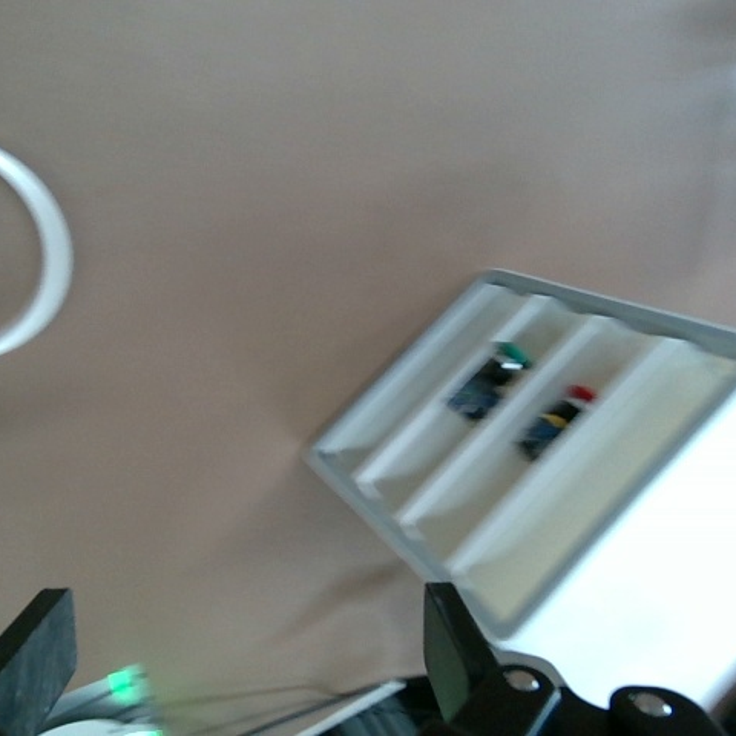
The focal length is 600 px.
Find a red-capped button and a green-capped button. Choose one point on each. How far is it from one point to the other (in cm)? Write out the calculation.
Red-capped button: at (558, 416), depth ~ 50.8 cm
Green-capped button: at (494, 377), depth ~ 53.7 cm
Offset in the image plane ~ 5.6 cm
Depth offset = 53.7 - 50.8 = 2.9 cm
Straight-line distance = sqrt(offset in the image plane**2 + depth offset**2) = sqrt(5.6**2 + 2.9**2) = 6.3 cm
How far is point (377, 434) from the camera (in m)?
0.617
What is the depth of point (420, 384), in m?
0.616
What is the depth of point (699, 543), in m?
0.435
